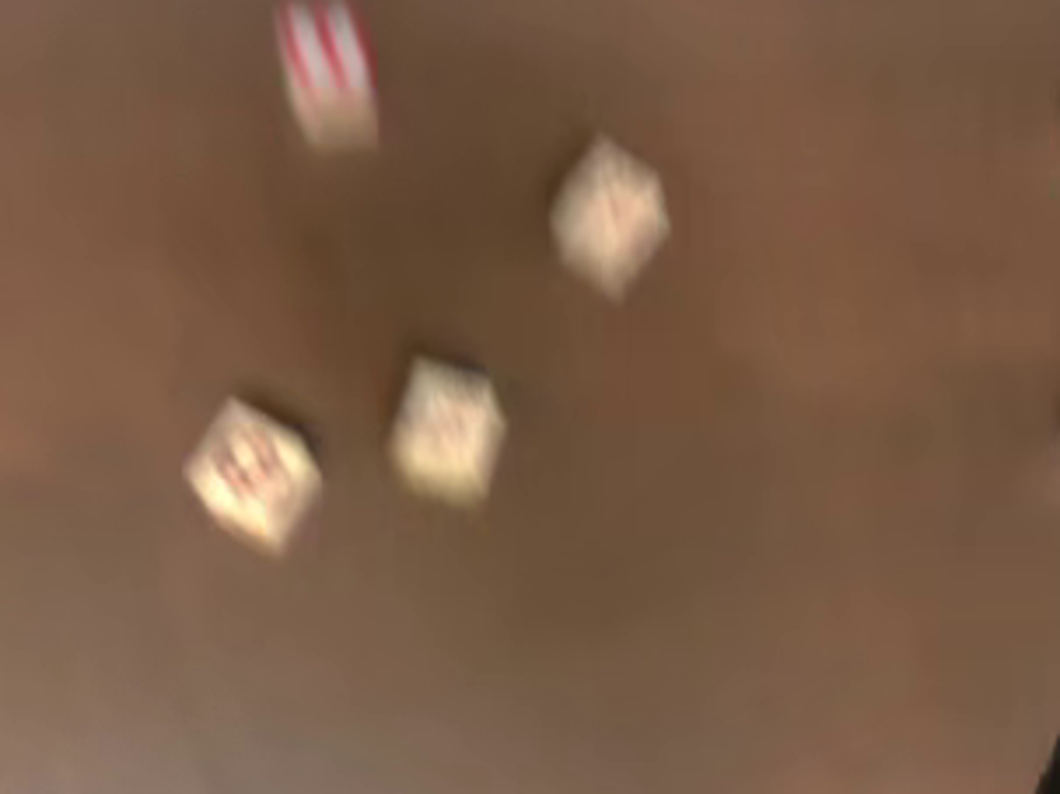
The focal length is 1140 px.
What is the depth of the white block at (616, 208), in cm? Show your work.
Physical size ≈ 5.0 cm
Edge pixels: (571, 269), (647, 168)
Apparent size = sqrt((647 - 571)^2 + (269 - 168)^2) = 126 px
Depth = focal length * physical size / apparent size = 1140 * 5.0 / 126 = 45.2 cm
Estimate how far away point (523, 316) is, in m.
0.449
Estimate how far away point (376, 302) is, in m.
0.441
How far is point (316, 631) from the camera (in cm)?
40.4
